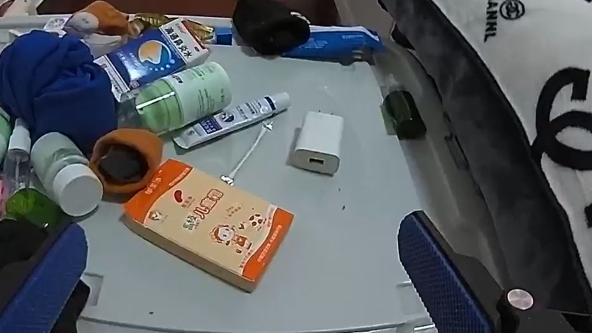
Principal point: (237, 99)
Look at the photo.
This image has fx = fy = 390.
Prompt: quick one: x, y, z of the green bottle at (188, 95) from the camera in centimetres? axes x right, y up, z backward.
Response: (-4.6, 1.5, -32.6)

